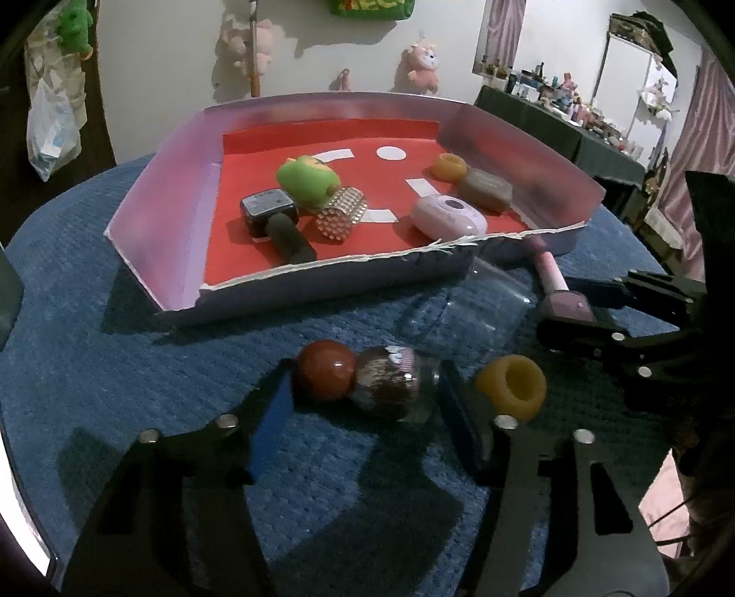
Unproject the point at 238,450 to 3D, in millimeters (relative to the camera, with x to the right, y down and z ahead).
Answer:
(-36, 44, 65)

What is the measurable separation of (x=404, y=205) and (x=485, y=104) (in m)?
1.46

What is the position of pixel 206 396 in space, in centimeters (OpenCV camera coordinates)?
(-7.2, 4.6, 10.8)

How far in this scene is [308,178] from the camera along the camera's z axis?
0.588ft

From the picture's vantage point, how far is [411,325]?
0.474 ft

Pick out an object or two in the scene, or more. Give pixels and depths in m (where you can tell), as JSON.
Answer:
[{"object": "small glitter bottle", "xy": [388, 387], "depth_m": 0.099}, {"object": "orange ring", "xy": [511, 387]}]

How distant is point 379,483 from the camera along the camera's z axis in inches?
3.69

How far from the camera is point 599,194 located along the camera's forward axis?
16.1 cm

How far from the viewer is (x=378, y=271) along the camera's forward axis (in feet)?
0.43

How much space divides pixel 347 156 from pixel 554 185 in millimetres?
209

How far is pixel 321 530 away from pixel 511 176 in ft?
1.08

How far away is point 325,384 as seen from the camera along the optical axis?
101mm

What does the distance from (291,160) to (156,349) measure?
0.16m

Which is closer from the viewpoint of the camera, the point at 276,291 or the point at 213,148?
the point at 276,291

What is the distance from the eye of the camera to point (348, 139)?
286 mm

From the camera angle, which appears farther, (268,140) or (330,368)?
(268,140)

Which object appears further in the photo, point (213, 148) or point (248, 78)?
point (248, 78)

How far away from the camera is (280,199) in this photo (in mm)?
173
